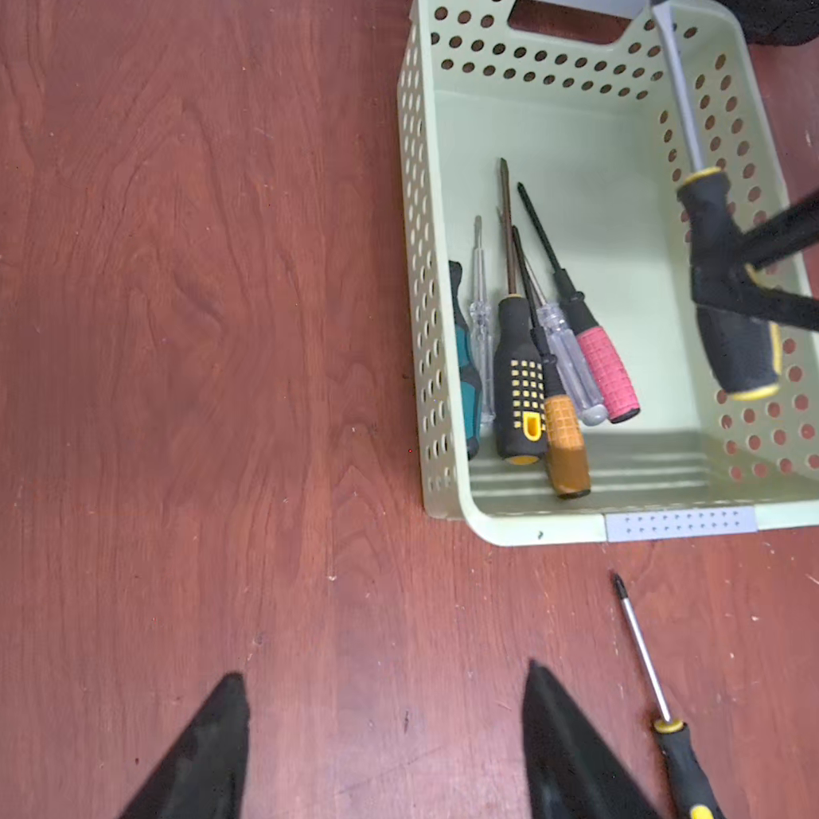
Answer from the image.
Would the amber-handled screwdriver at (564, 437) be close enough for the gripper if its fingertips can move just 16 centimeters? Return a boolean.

false

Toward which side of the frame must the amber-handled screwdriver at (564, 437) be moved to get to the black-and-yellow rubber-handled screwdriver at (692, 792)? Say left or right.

right

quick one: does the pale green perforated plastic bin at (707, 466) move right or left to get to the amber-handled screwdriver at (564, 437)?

left

